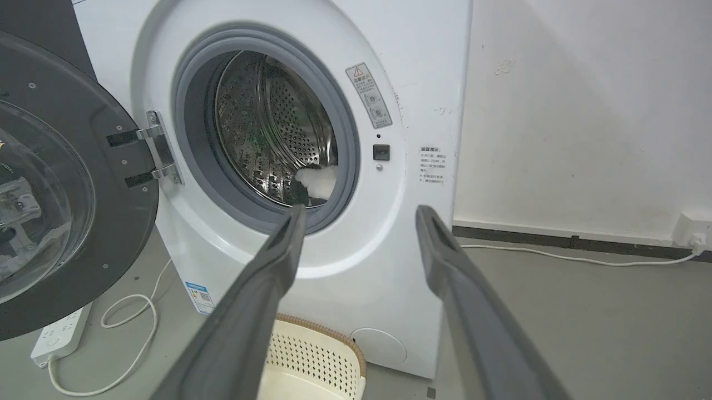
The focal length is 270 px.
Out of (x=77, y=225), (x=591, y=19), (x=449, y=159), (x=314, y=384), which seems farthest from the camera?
(x=591, y=19)

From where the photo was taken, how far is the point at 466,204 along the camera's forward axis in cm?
90.5

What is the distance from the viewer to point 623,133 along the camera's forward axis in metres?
0.68

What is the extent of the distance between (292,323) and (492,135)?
725 mm

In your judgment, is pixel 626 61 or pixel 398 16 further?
pixel 626 61

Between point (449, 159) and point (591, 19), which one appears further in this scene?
point (591, 19)

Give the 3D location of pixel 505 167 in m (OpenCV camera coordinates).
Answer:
(0.457, -0.091, 0.812)

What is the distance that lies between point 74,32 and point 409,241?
665mm

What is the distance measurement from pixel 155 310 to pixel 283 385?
1.566 ft

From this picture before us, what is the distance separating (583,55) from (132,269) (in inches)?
59.66

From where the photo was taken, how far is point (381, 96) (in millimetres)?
335

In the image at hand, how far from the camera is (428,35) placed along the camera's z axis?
10.86 inches

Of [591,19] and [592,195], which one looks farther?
[592,195]

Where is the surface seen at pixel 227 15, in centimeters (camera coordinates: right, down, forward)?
(-16.8, -24.2, 35.3)

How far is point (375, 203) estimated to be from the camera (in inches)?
15.98

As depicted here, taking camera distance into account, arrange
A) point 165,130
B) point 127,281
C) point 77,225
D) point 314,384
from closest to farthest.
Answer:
1. point 77,225
2. point 165,130
3. point 314,384
4. point 127,281

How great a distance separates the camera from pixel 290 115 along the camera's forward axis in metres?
0.77

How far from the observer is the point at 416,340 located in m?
0.48

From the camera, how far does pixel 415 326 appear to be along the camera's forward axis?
18.44 inches

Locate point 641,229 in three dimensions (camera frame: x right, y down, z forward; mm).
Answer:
(836, 92, 752)

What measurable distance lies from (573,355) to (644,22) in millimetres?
766

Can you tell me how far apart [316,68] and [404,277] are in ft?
1.07

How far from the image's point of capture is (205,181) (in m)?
0.51
